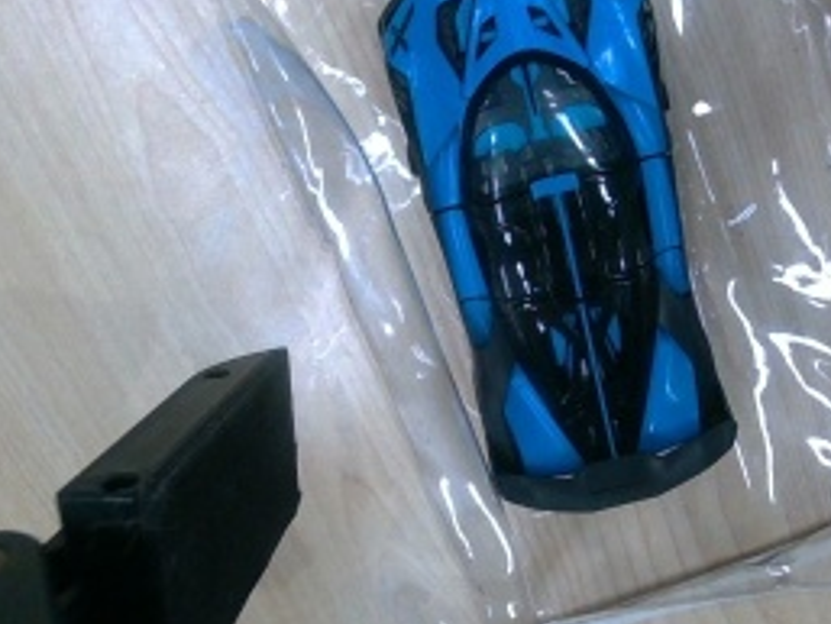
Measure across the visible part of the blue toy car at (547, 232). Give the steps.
True size ~ 6.1 cm
Opposite edges: (449, 255), (676, 204)
Size in pixels = sqrt((676 - 449)**2 + (255 - 204)**2) = 233 px
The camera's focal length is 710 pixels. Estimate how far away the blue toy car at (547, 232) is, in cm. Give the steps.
Depth = focal length * true size / size in pixels = 710 * 6.1 / 233 = 18.6 cm
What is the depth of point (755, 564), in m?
0.246
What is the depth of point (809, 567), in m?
0.247
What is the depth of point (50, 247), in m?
0.202
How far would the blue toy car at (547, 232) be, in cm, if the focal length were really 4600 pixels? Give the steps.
Depth = focal length * true size / size in pixels = 4600 * 6.1 / 233 = 120.4 cm
